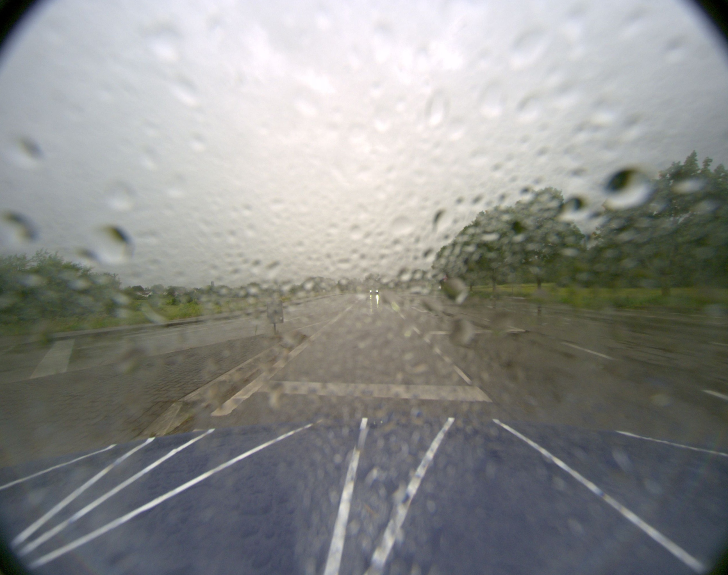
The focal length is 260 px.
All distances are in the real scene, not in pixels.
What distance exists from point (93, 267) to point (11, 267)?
159 inches

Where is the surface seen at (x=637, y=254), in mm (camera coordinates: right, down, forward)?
(19945, -2600, 18776)

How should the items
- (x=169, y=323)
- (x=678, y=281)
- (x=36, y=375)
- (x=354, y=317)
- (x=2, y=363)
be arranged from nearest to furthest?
(x=36, y=375) → (x=2, y=363) → (x=354, y=317) → (x=169, y=323) → (x=678, y=281)

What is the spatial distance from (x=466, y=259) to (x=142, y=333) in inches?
1457

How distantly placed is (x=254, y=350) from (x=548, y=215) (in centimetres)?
2736

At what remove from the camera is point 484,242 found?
33.8 metres

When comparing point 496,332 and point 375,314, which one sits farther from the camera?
point 375,314

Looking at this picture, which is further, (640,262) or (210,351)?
(640,262)

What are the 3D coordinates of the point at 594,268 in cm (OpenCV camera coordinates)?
(4991, -479, 5576)

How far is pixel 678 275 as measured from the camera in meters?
38.9

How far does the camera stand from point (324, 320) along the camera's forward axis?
44.3 ft

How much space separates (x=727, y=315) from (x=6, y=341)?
3257 centimetres

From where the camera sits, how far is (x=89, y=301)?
18.8 metres

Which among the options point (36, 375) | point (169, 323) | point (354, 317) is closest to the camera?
point (36, 375)

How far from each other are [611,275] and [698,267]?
1450 centimetres

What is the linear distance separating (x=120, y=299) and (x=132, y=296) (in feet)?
82.5

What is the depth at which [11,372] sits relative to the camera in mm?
6314

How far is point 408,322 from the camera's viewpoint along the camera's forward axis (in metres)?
11.5

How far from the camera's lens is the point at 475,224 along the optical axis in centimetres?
3580

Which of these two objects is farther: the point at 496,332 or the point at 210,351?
the point at 496,332

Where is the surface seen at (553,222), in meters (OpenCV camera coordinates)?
(17.00, -6.16, 23.15)

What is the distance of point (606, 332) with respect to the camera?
322 inches

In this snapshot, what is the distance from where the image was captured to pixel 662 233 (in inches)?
651
